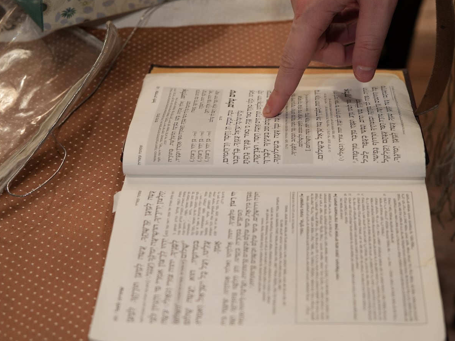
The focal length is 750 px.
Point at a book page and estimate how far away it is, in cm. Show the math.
Position in the image: (282, 139)
Edge pixels: (131, 125), (419, 130)
Apparent size = √((419 - 131)² + (130 - 125)²) = 288 px
Real size ≈ 20.5 cm
Distance from the camera = focal length × real size / apparent size = 750 × 20.5 / 288 = 53.4 cm
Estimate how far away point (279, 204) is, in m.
0.505
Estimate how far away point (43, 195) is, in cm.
53.7
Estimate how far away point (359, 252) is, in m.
0.481
